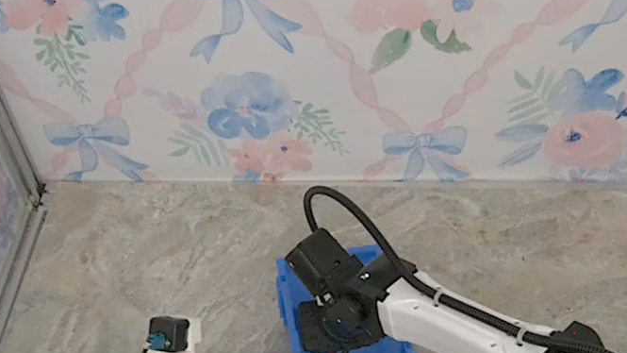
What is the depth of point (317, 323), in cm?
90.5
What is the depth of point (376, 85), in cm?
110.9
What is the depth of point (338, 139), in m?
1.19
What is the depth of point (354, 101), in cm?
113.0
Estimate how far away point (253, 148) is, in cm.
120.2
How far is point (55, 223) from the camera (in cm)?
117.8
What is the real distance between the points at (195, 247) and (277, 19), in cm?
37.8
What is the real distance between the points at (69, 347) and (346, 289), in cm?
49.6
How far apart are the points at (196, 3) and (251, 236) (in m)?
0.37
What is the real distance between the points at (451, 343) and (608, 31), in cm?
62.4
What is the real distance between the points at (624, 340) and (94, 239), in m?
0.84
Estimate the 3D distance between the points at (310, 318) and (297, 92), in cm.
40.7
